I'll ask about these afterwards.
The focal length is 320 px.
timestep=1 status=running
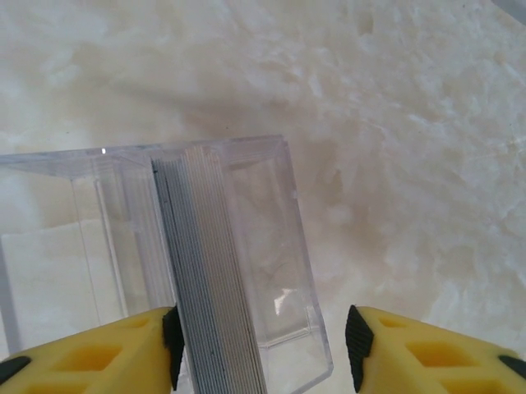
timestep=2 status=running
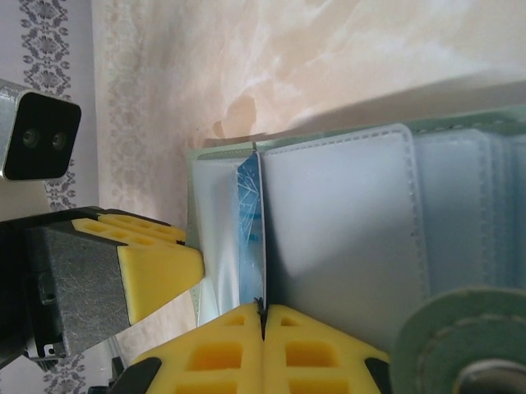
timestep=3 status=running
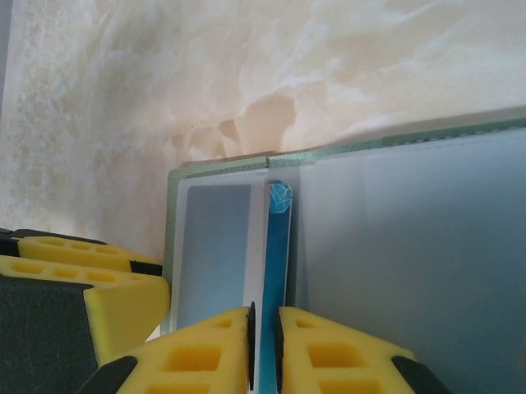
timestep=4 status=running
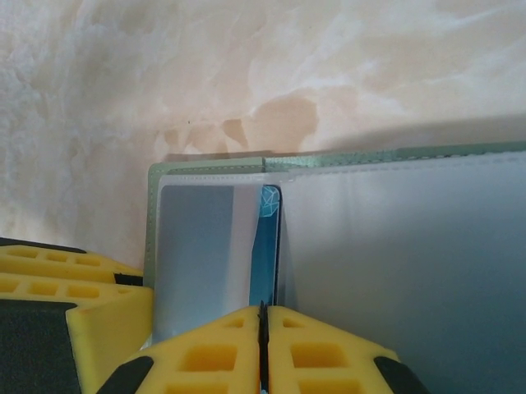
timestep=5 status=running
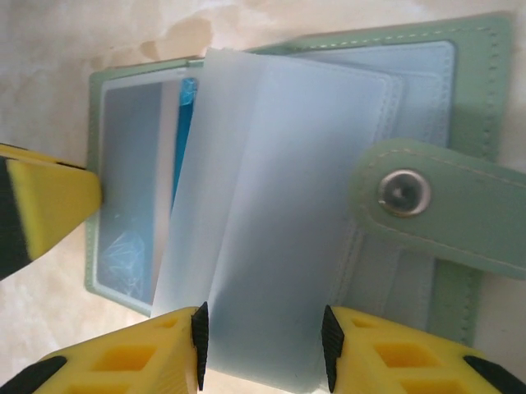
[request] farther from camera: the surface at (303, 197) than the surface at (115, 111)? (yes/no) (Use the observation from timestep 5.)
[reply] no
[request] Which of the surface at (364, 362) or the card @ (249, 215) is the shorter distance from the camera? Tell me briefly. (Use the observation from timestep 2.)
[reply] Pretty sure it's the surface at (364, 362).
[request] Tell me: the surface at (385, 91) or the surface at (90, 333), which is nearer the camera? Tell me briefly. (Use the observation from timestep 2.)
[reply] The surface at (385, 91), I think.
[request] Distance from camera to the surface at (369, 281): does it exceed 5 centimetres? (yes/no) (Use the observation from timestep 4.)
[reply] yes
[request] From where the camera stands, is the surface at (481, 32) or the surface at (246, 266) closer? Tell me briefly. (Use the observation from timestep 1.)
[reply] The surface at (246, 266) is closer.
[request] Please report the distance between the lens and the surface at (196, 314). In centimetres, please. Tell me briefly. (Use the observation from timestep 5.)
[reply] The surface at (196, 314) sits about 8.6 centimetres away.
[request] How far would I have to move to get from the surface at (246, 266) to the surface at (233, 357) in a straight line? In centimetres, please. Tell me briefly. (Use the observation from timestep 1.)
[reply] Around 7.7 centimetres, point to point.
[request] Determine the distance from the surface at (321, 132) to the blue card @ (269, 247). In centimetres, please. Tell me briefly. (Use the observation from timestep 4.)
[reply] About 3.9 centimetres apart.
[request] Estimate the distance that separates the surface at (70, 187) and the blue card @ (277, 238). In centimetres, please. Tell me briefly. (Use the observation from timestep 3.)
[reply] 22.0 centimetres
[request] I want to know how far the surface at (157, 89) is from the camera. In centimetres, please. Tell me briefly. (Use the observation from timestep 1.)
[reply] It's 16.3 centimetres away.
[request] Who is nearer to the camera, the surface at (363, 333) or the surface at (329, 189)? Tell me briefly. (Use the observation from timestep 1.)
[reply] The surface at (363, 333) is closer to the camera.
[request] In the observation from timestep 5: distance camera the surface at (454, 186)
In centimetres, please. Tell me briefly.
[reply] Roughly 7.7 centimetres from the viewpoint.
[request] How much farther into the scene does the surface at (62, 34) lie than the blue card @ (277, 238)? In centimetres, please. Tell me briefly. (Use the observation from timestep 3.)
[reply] That's about 19.4 centimetres.
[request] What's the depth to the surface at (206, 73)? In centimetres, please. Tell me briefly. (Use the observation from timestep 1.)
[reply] Roughly 17.3 centimetres from the viewpoint.
